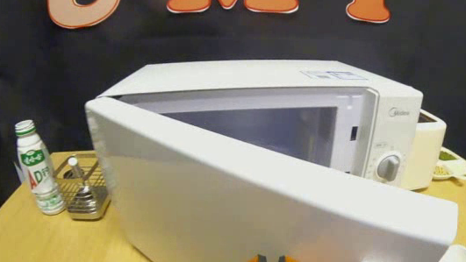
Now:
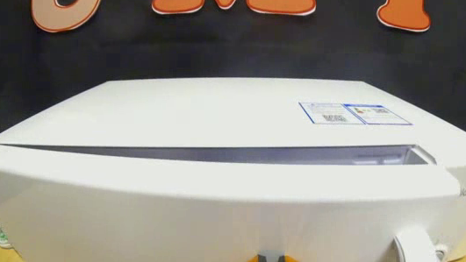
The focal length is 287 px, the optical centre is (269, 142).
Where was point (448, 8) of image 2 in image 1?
[404, 2]
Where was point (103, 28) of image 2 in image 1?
[117, 24]
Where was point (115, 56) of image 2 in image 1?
[129, 48]
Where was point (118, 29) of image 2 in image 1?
[131, 25]
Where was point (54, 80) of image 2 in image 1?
[74, 70]
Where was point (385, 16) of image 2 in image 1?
[353, 11]
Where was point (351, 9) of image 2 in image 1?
[326, 6]
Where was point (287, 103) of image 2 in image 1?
[294, 72]
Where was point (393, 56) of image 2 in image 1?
[359, 43]
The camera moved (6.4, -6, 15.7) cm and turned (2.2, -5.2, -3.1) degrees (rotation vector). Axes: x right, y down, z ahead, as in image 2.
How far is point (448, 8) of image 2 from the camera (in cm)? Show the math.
Match in image 1: (404, 2)
Lens distortion: too large to triangulate
Depth by eye ≈ 54.0 cm
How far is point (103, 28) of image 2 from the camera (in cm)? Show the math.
Match in image 1: (117, 24)
Lens distortion: too large to triangulate
Depth by eye ≈ 53.6 cm
